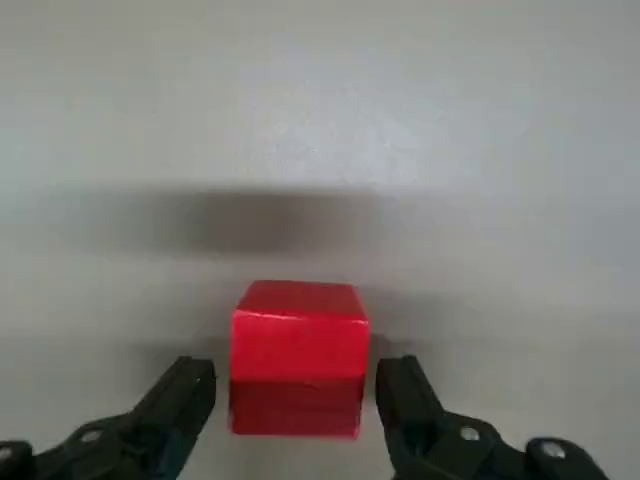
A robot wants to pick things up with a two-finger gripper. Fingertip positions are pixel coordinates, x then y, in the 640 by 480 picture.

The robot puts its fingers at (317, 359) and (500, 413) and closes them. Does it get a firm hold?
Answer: No

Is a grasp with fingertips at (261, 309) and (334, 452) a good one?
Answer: No

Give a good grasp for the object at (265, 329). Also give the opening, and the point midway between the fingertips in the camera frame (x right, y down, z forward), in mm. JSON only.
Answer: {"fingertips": [[215, 340], [382, 346]], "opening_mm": 70, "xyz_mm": [-10, 42, 163]}

